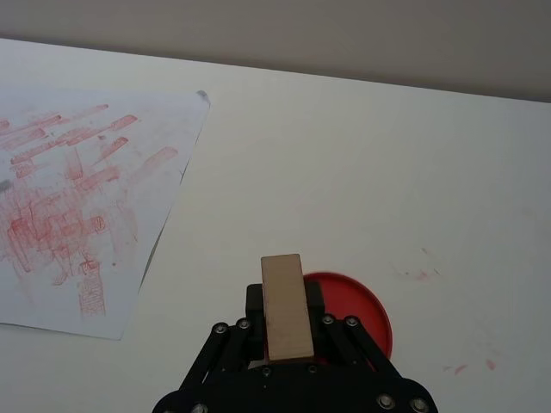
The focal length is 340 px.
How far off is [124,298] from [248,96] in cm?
17.8

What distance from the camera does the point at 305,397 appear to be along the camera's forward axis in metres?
0.100

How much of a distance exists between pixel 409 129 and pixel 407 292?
0.122m

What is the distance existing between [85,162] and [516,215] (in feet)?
0.981

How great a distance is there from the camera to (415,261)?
0.203 m

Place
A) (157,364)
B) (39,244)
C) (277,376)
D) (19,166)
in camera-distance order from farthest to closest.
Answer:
(19,166) > (39,244) > (157,364) > (277,376)

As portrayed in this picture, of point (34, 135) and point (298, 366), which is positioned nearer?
point (298, 366)

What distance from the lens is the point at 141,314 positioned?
0.629 ft

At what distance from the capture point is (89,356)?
18.1cm

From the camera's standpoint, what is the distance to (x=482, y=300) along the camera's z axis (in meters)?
0.190

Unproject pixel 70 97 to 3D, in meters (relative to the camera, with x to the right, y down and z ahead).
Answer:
(-0.173, -0.092, 0.284)

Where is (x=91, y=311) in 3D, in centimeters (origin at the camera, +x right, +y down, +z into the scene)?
(-10.6, 6.0, 19.3)

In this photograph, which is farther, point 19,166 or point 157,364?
point 19,166

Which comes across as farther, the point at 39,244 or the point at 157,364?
the point at 39,244

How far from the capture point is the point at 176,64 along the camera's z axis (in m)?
0.308

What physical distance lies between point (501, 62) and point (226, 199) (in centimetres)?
23.4

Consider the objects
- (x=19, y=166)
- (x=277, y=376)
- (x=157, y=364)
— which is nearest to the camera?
(x=277, y=376)

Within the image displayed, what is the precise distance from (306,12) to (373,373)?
264mm

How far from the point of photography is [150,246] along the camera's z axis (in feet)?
0.702

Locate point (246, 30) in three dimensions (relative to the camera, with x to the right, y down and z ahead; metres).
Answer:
(-0.025, -0.155, 0.296)

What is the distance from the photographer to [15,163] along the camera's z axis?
25.1 centimetres

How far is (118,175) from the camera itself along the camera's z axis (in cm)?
24.3

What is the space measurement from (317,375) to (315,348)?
0.123 feet
